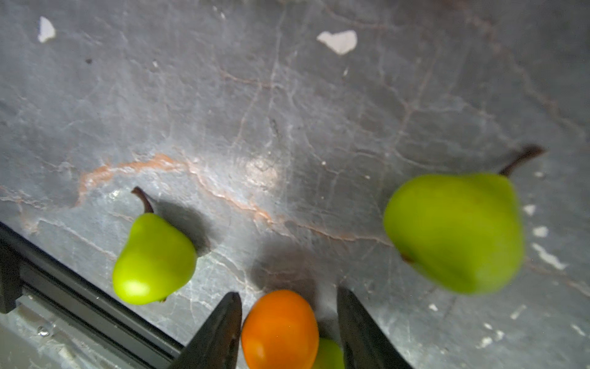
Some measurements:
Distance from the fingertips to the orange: 12 mm.
